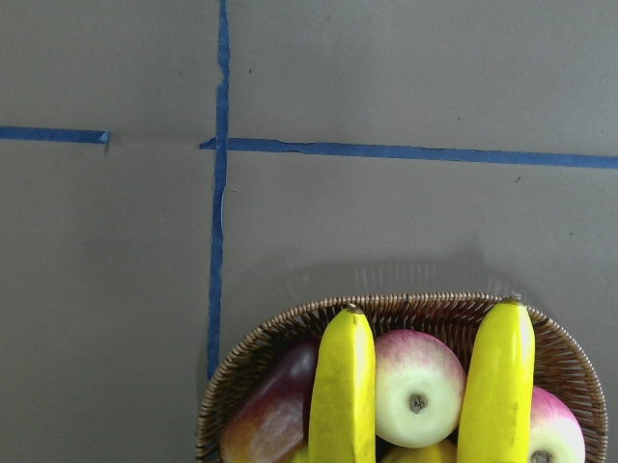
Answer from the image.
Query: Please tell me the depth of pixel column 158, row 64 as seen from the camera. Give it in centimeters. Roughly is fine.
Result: 35cm
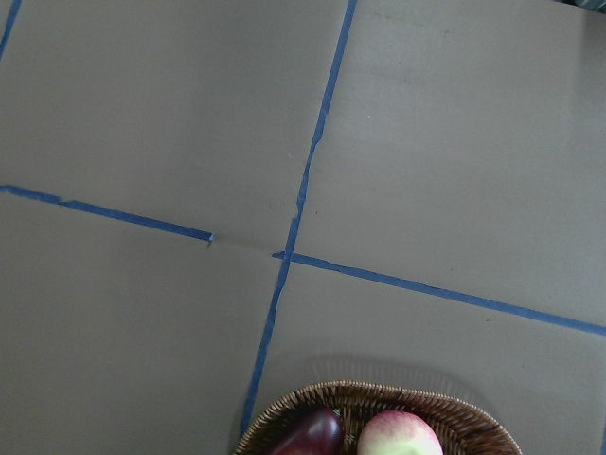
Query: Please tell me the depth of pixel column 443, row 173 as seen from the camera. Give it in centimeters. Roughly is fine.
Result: 53cm
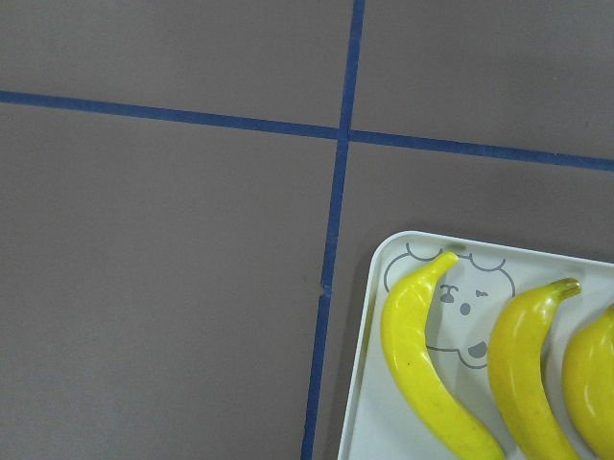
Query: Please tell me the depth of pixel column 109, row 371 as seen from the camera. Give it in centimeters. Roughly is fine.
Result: 40cm
